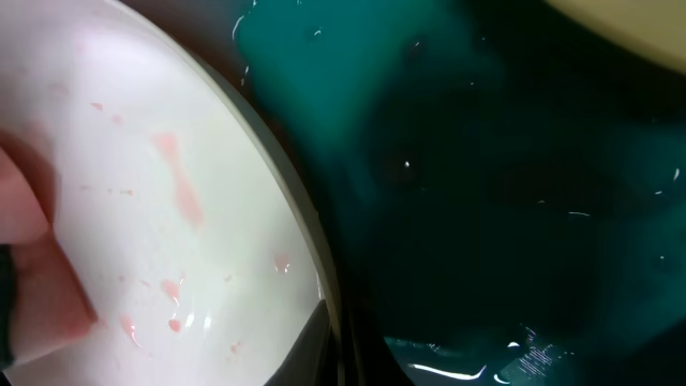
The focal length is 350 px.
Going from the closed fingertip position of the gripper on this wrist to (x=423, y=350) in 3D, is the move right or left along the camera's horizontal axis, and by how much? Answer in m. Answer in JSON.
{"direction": "right", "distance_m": 0.023}

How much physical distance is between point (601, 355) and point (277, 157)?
8.9 centimetres

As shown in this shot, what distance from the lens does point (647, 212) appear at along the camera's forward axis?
0.222 feet

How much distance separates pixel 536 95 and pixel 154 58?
0.325 feet

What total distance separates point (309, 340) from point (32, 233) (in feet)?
0.434

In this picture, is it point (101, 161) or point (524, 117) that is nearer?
point (524, 117)

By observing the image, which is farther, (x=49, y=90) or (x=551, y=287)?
(x=49, y=90)

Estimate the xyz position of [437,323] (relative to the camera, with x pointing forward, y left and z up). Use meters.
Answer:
(0.089, -0.025, -0.034)

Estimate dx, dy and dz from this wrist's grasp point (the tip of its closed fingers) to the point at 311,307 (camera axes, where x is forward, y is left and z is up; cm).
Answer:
(0.4, 0.8, 0.2)

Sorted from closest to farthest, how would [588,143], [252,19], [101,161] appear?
[588,143]
[252,19]
[101,161]

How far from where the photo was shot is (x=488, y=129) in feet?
0.245

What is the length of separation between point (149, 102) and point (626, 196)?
0.401ft

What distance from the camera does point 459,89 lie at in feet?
0.246

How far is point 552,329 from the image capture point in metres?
0.079

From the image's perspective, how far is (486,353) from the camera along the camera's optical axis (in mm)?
86

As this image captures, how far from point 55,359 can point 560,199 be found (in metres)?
0.200

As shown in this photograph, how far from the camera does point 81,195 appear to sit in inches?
4.93

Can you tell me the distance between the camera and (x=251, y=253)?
102mm

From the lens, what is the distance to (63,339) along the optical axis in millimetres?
135

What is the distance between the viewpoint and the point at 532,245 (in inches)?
3.02

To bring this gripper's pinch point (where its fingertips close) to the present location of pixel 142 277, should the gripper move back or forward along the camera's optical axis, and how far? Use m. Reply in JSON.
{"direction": "forward", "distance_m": 0.028}

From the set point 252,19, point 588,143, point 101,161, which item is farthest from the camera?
point 101,161

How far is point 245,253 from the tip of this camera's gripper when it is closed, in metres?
0.033

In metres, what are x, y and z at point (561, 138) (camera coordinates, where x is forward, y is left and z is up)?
(0.070, -0.045, 0.011)

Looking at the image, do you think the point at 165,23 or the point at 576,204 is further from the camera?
the point at 165,23

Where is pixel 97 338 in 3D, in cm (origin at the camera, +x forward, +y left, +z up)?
(13.9, 9.8, -5.9)

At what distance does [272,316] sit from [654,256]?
9.4 cm
